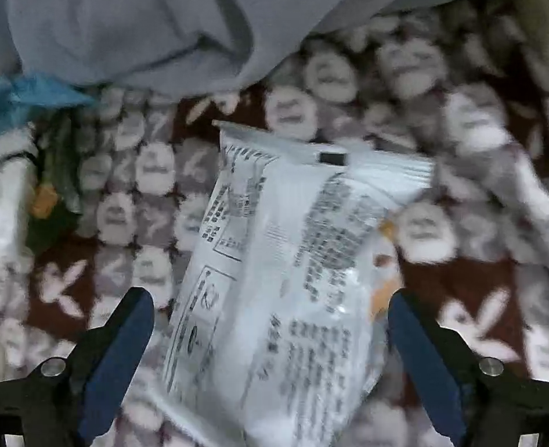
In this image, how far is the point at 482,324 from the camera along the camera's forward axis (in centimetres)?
11.6

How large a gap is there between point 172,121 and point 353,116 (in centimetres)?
9.3

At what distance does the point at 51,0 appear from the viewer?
5.47 inches

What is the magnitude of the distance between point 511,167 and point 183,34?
0.540ft

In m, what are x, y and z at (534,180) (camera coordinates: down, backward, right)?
(-0.014, -0.110, 0.100)

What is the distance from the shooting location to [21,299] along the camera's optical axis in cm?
17.0

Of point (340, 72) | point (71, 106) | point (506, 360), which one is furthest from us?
point (71, 106)

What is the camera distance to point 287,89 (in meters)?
0.164

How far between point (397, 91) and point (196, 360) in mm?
141

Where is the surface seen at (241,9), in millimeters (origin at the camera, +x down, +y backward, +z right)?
(-92, -133, -14)

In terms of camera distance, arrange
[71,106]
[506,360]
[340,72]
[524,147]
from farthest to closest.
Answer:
[71,106] > [340,72] > [524,147] > [506,360]

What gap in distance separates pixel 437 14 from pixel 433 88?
0.212ft

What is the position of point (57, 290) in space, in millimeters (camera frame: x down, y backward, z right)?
(38, -167, -117)

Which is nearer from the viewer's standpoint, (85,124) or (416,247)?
(416,247)

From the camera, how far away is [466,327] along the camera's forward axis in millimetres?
116

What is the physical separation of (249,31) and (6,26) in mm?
163

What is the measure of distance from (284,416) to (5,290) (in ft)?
0.601

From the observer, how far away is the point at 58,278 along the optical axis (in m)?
0.169

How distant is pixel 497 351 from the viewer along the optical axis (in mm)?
109

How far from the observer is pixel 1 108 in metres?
0.159

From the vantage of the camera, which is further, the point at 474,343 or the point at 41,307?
the point at 41,307

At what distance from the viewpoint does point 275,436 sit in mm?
112

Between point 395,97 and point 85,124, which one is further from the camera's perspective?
point 85,124
